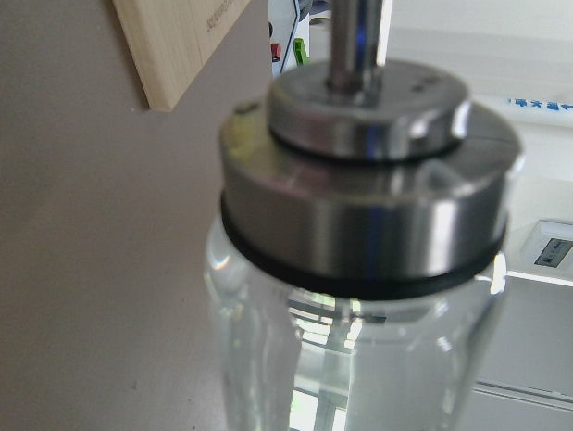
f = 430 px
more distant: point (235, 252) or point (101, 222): Point (235, 252).
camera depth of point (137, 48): 282 millimeters.
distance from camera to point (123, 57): 280 millimeters.
